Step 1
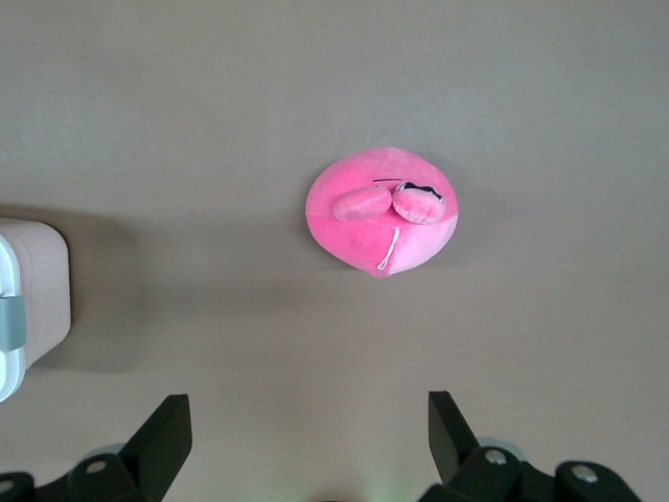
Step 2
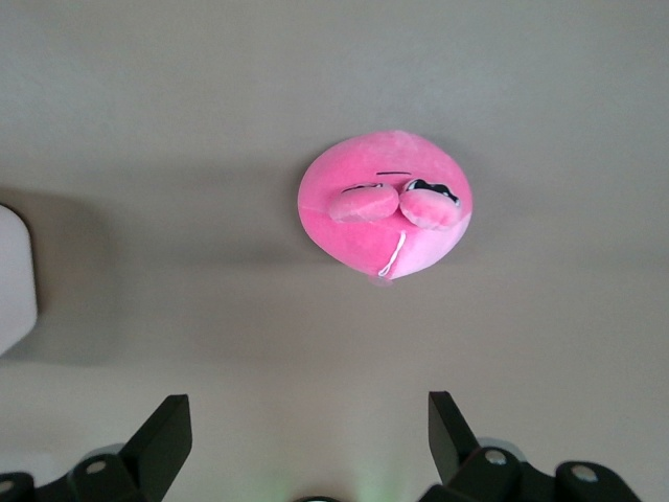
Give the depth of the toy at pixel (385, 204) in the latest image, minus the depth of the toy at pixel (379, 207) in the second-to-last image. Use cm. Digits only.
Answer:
-7.2
